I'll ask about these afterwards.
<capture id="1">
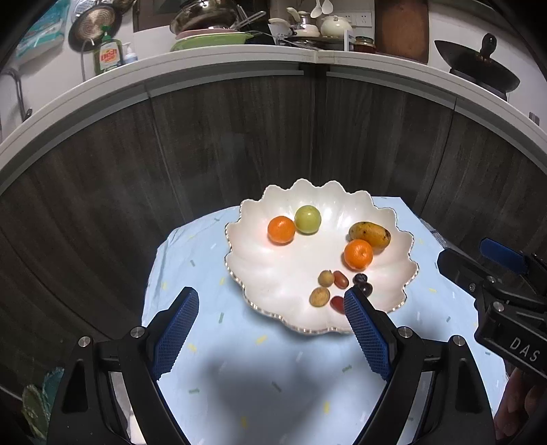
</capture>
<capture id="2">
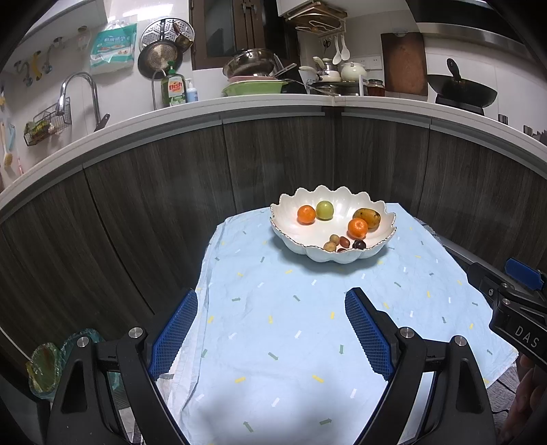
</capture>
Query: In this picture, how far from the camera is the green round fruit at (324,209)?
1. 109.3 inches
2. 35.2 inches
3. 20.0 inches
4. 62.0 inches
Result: 3
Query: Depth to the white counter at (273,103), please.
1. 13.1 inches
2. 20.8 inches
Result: 2
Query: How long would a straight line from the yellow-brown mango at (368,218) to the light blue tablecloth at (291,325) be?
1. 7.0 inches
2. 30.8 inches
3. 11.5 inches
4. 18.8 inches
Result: 3
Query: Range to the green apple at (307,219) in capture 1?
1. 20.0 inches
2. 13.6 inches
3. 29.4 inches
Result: 2
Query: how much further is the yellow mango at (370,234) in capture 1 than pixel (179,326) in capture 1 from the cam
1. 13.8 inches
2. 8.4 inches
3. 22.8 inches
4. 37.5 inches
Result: 2
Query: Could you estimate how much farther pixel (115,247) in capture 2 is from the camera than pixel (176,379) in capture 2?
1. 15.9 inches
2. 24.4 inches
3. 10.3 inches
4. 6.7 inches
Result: 3
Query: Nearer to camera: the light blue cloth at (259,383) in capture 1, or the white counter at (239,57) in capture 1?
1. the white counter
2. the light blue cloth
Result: 2
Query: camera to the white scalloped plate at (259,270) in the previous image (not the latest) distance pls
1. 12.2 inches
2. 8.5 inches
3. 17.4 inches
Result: 1
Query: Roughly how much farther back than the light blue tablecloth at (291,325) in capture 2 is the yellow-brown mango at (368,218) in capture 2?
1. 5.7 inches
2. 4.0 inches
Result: 1
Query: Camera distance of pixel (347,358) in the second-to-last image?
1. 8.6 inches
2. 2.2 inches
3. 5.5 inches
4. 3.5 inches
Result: 1
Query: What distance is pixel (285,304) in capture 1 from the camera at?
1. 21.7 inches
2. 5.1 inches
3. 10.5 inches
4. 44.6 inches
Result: 3
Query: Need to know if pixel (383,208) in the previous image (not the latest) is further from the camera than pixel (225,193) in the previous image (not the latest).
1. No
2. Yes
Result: 1
